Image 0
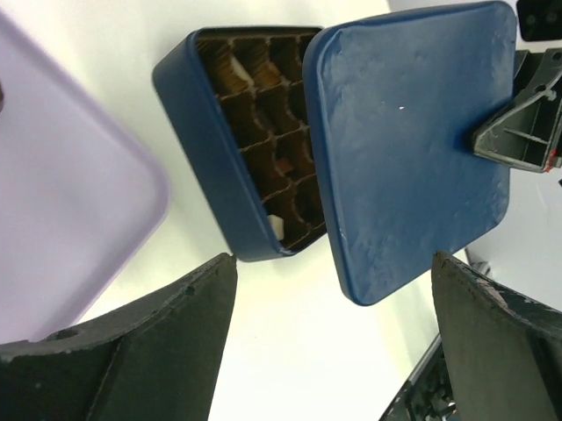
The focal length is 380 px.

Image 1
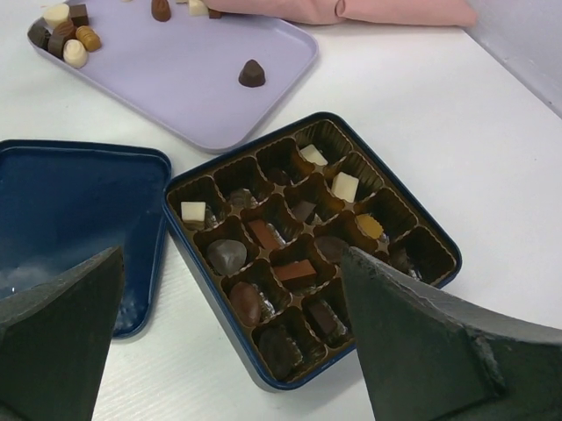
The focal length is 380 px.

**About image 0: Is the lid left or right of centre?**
right

